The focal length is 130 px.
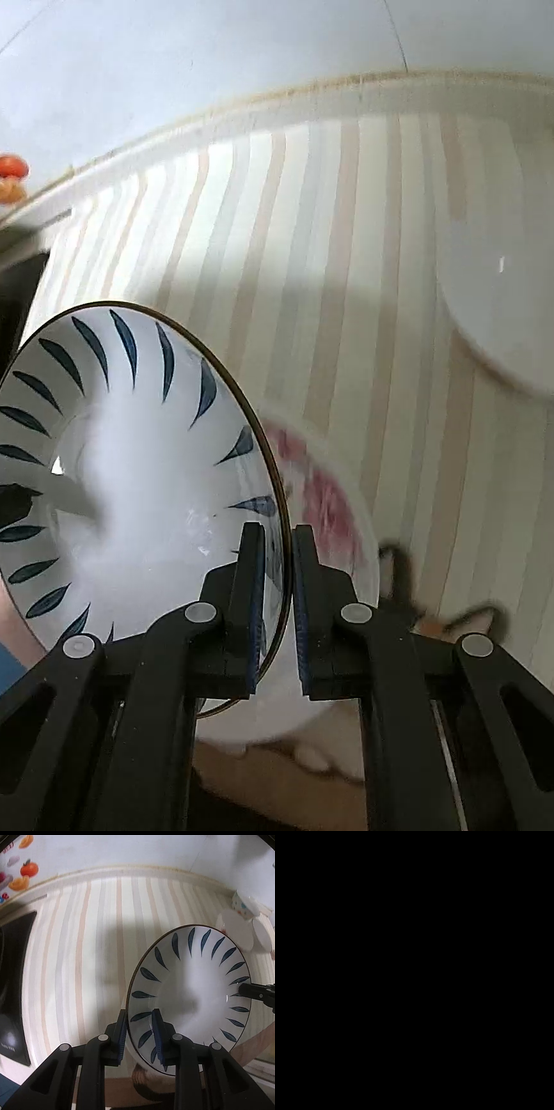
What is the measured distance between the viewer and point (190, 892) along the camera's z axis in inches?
12.59

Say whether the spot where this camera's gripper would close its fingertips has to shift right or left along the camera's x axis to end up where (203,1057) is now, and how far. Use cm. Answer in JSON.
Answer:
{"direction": "right", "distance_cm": 3.9}

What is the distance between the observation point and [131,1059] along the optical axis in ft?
0.658

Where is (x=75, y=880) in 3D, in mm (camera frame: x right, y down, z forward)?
(-173, -261, 265)

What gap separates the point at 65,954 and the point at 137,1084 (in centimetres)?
30.3

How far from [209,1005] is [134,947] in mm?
172

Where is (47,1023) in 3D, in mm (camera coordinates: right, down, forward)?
(-180, 99, 196)

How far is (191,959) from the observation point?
0.153 meters

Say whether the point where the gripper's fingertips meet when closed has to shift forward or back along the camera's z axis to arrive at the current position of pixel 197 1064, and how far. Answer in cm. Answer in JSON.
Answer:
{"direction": "back", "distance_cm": 8.1}

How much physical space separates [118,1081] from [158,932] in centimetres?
31.8

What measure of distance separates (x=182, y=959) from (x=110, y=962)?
139mm

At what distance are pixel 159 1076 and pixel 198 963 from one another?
22.6 centimetres

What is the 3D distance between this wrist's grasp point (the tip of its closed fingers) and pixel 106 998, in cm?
11.0

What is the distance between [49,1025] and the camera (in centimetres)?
19.6

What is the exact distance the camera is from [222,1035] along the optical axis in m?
0.130

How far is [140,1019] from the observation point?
0.119 m

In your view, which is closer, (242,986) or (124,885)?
(242,986)

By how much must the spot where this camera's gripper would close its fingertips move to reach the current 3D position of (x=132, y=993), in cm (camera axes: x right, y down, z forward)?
(-0.5, -2.1, -1.4)

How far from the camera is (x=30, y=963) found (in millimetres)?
221

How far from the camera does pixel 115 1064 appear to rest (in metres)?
0.062

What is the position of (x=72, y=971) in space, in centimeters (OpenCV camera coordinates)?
(-12.4, -0.4, 22.8)

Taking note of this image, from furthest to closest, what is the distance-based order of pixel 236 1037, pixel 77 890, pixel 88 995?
1. pixel 77 890
2. pixel 88 995
3. pixel 236 1037

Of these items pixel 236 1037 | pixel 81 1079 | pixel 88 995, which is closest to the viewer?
pixel 81 1079

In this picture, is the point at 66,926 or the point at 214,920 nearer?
the point at 66,926

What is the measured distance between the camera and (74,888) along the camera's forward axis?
0.916ft

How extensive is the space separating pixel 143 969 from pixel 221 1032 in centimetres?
13.5

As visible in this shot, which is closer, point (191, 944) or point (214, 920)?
point (191, 944)
